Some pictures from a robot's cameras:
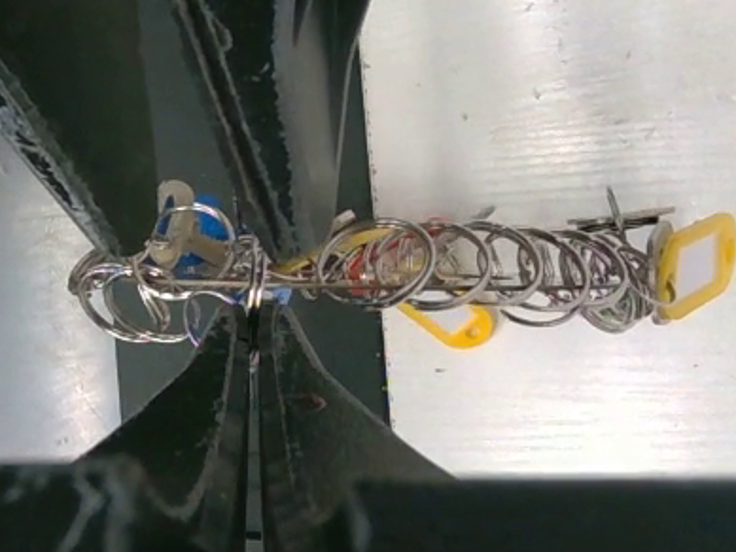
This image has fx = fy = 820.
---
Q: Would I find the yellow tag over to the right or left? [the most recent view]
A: right
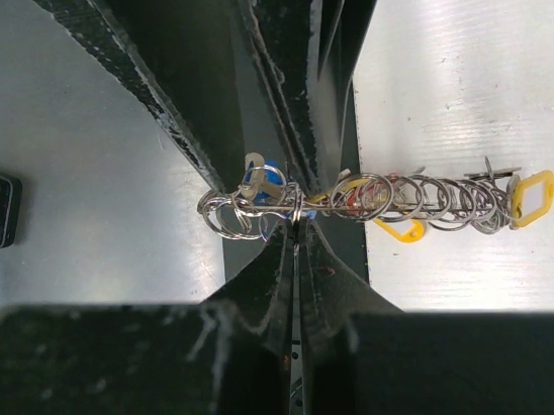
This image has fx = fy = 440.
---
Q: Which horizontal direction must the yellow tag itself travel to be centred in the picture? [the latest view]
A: left
